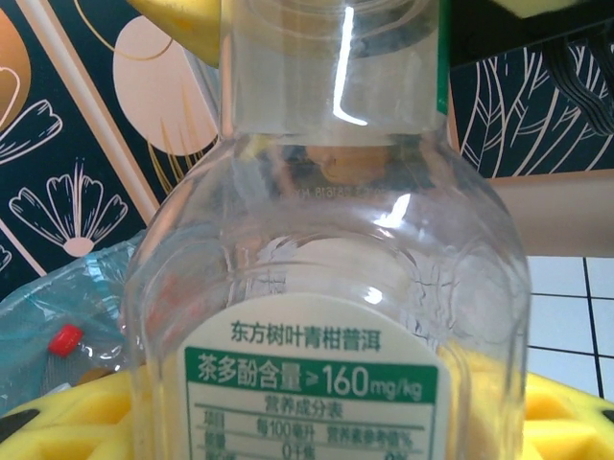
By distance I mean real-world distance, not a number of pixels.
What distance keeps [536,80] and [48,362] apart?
0.696 metres

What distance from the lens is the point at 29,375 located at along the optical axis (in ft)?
1.156

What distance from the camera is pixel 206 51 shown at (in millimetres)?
88

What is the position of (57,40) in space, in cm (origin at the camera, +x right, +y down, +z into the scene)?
(-36.1, -27.9, 54.7)

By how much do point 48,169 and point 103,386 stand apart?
1.901 ft

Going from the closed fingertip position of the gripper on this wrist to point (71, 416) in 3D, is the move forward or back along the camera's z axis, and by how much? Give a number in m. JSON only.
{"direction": "back", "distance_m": 0.031}

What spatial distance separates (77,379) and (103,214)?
29.9 centimetres

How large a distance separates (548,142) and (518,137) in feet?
0.136

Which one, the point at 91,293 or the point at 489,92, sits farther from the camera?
the point at 489,92

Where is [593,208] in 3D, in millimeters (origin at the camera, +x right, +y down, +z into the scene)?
(451, -37, 587)

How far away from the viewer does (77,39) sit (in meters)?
0.570

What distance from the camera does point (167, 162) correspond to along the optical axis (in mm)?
704

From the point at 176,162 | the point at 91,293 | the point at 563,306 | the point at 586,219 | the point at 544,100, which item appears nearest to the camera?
the point at 91,293

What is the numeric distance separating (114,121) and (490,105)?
1.969 ft

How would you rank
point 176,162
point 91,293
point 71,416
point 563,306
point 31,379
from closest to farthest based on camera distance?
1. point 71,416
2. point 31,379
3. point 91,293
4. point 563,306
5. point 176,162

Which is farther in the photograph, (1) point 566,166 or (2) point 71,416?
(1) point 566,166

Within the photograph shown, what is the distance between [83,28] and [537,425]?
2.394 feet

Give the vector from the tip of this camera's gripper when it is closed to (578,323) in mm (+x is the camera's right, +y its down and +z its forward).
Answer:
(346, 82, 382)

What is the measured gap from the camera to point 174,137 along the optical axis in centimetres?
71.7

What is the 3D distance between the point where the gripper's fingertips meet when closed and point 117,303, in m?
0.388

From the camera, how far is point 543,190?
0.607 meters

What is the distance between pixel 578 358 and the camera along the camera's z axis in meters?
0.436

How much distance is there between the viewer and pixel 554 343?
0.462 m

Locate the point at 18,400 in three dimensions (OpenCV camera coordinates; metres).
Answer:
(-0.253, 0.149, 0.332)

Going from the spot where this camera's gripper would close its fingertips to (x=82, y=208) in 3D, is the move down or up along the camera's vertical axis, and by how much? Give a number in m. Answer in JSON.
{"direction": "up", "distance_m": 0.070}

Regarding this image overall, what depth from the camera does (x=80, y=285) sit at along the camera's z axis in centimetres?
39.8

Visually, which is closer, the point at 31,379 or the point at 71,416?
the point at 71,416
